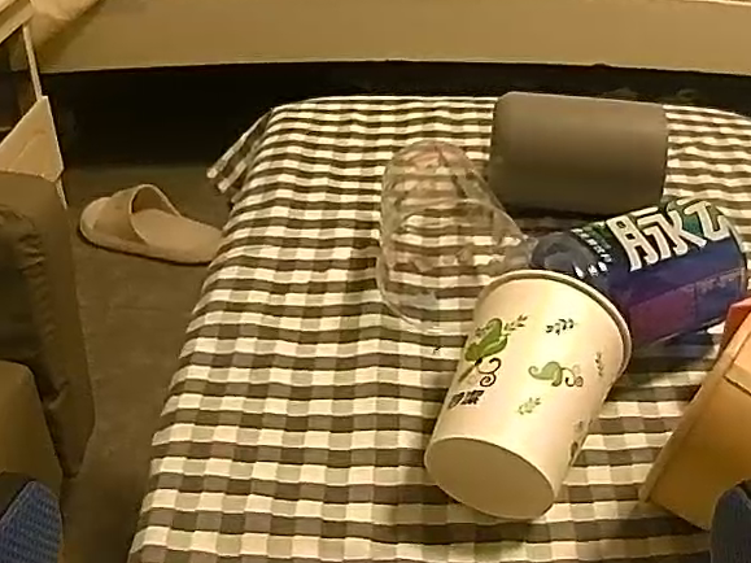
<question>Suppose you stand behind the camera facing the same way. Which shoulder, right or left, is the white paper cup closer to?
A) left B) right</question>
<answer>B)</answer>
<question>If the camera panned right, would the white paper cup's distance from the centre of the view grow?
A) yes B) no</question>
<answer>B)</answer>
